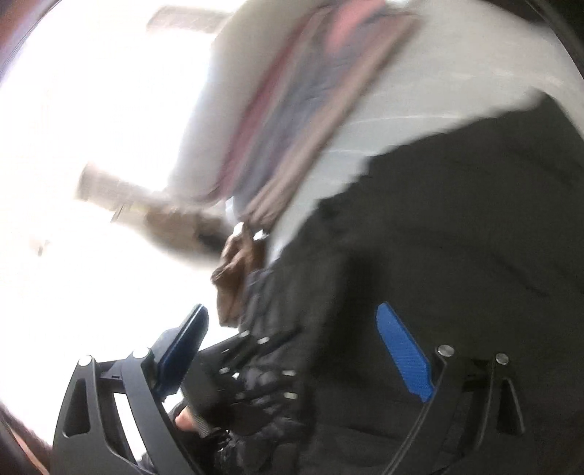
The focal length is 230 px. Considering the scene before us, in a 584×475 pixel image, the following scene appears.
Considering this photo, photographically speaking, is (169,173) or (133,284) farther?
(133,284)

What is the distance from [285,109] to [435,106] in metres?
0.400

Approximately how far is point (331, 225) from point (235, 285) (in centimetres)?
51.3

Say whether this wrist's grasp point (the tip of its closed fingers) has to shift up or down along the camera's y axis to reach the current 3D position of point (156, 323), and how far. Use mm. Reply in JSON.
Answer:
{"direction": "down", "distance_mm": 490}

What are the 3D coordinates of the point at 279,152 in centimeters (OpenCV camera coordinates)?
(-3.3, -29.9, 64.0)

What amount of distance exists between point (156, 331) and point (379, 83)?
5.817 ft

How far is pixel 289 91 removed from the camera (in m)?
0.482

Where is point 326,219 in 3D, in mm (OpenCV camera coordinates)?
(53, -46, 327)

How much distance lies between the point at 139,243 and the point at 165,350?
7.806ft

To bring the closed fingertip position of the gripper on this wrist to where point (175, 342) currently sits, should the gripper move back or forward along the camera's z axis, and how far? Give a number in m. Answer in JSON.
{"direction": "back", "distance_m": 0.049}

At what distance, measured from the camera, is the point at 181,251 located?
2192 millimetres

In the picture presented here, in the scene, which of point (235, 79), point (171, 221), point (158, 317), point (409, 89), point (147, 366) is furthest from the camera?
point (171, 221)

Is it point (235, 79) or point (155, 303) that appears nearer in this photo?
point (235, 79)

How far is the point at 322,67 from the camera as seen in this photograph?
16.57 inches

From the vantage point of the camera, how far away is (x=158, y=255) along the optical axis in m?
1.950

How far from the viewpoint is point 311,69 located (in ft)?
1.407

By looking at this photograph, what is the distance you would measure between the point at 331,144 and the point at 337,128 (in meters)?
0.053

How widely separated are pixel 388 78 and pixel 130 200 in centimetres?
271.4

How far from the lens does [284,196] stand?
0.722m

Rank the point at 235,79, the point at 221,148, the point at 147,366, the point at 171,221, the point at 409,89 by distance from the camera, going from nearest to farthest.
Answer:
the point at 147,366, the point at 409,89, the point at 235,79, the point at 221,148, the point at 171,221

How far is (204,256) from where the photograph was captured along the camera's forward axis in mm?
2347

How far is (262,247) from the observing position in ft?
2.686

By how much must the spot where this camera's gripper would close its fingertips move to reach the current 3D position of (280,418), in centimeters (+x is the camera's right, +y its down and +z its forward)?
(-1.4, 18.0, 10.1)

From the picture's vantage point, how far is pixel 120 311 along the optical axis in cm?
122.1

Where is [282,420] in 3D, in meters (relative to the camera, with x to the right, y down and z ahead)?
(-0.010, 0.217, 0.227)

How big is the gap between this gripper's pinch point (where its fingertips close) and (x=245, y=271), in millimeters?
653

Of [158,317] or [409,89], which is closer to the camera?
[409,89]
